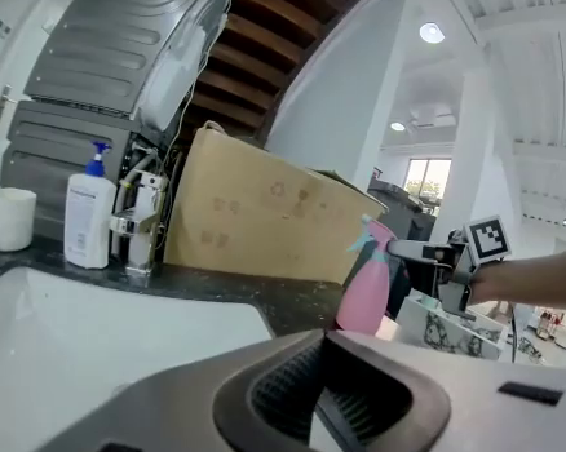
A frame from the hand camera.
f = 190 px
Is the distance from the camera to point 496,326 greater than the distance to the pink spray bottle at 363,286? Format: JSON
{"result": true}
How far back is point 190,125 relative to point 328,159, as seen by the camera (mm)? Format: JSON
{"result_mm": 1008}
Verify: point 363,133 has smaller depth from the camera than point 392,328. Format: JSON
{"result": false}
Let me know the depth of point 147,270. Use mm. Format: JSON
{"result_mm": 336}
